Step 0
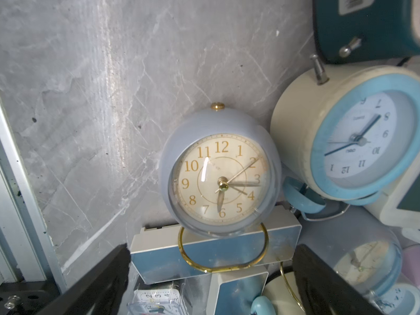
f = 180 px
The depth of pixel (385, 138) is 118 mm.
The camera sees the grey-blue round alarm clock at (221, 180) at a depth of 120 mm.
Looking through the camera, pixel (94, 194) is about 165 mm away.
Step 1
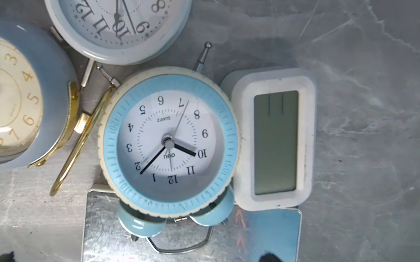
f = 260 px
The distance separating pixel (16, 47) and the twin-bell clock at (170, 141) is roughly 97 mm.
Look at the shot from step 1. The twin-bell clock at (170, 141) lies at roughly 151 mm from the camera.
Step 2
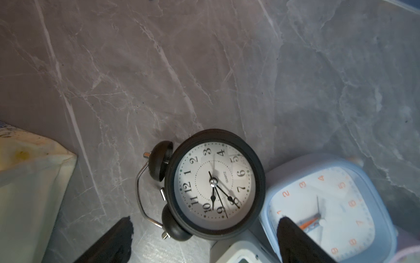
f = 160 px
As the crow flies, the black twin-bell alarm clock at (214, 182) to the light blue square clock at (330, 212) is 103 mm.
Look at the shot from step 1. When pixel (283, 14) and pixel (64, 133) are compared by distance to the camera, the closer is pixel (64, 133).
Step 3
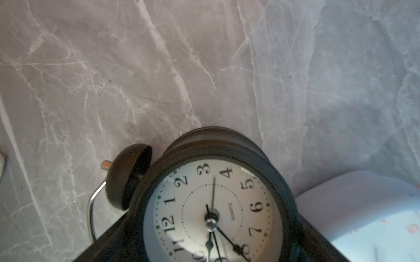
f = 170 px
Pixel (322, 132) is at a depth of 126 mm.
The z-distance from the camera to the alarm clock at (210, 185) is 90 mm.
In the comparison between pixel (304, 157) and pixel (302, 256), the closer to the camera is pixel (302, 256).
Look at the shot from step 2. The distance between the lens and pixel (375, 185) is 179 mm.
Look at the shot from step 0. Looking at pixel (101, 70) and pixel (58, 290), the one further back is pixel (58, 290).
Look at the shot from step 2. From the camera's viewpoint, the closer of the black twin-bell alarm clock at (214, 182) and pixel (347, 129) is the black twin-bell alarm clock at (214, 182).
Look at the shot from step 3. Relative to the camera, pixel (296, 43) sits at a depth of 121 mm.
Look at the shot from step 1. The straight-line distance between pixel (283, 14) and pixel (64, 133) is 166 mm.
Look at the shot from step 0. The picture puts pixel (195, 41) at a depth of 126 mm.
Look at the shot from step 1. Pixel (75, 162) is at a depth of 189 mm.
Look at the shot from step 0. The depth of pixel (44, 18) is 114 mm.
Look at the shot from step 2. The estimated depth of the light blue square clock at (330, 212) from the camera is 144 mm.
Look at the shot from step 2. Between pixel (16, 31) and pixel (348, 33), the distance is 373 mm.
